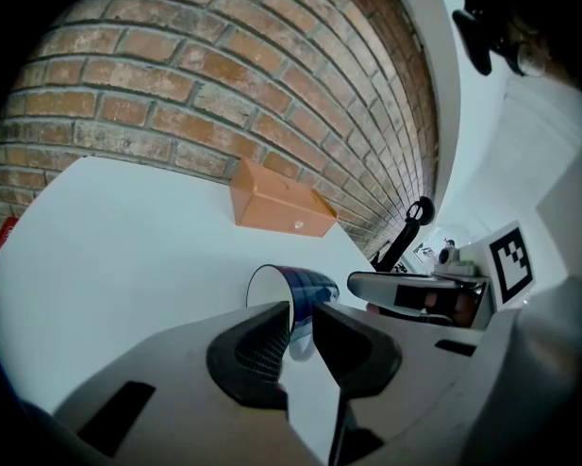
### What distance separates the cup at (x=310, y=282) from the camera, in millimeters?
124

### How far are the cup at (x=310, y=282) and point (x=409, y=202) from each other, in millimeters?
1201

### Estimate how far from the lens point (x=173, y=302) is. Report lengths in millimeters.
109

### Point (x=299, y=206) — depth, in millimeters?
271

